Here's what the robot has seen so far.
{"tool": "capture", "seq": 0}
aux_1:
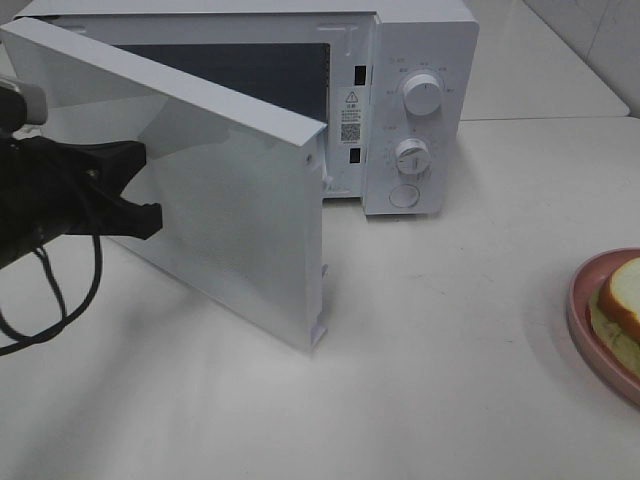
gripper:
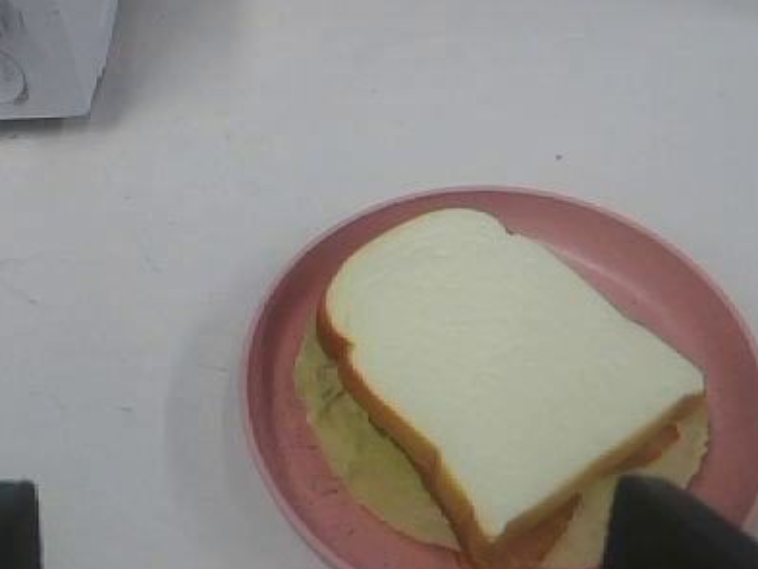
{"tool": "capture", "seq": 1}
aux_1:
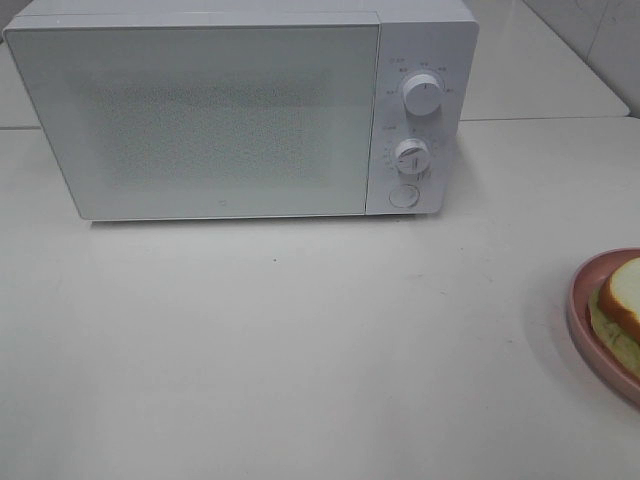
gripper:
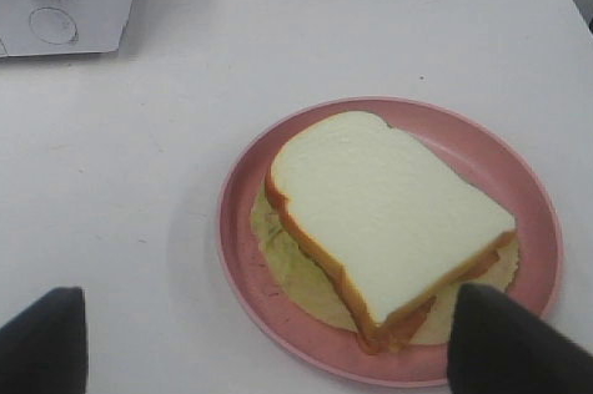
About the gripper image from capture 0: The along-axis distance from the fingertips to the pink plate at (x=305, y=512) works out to 22.1 centimeters.
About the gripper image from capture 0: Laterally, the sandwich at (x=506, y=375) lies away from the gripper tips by 7.4 centimeters to the right.
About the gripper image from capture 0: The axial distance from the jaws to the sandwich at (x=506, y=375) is 22.5 centimeters.
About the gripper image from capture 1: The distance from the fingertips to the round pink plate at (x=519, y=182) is 33.2 centimeters.
